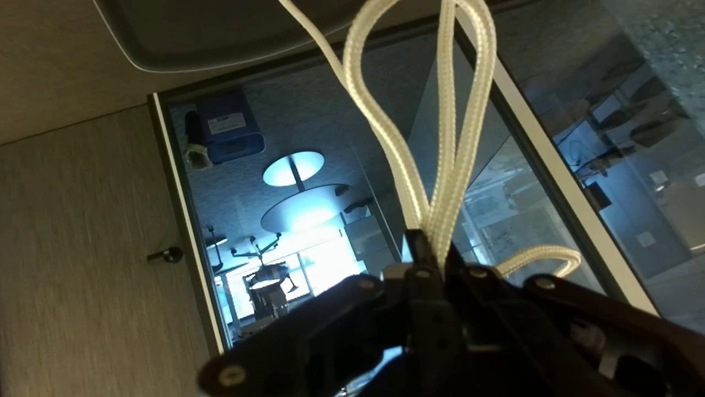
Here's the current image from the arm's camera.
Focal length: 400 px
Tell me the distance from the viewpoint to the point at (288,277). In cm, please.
The camera is 499.5 cm from the point at (288,277).

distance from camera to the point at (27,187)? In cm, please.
It's 219.4 cm away.

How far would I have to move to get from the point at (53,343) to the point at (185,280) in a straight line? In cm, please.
That's roughly 65.9 cm.

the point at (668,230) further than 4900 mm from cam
No

